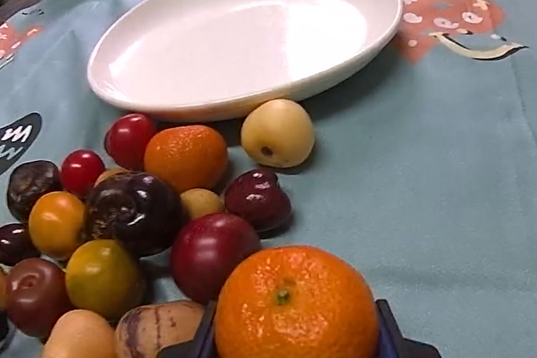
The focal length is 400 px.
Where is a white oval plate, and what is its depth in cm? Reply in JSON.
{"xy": [232, 37], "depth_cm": 31.0}
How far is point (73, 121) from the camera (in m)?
0.28
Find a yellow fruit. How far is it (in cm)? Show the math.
Pixel: (278, 137)
Edges: (240, 133), (313, 133)
Apparent size = 313 - 240 = 73 px
Physical size: about 3.9 cm
Depth = focal length * physical size / apparent size = 400 * 3.9 / 73 = 21.4 cm
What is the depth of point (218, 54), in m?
0.30
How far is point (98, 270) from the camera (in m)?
0.15
